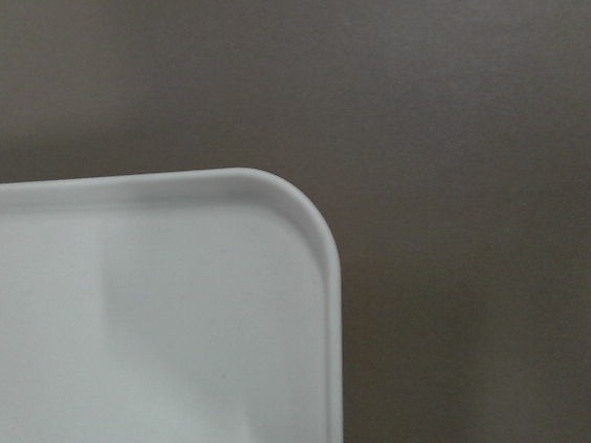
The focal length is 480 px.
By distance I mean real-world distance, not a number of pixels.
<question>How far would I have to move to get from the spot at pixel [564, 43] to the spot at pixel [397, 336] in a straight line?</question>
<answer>Estimated: 6.0 inches.</answer>
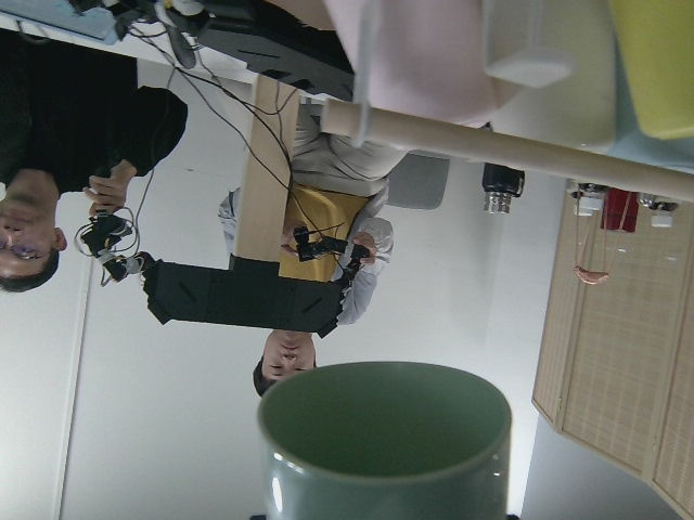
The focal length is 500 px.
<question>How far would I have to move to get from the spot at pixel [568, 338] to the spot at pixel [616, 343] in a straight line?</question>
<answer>Estimated: 10.9 inches.</answer>
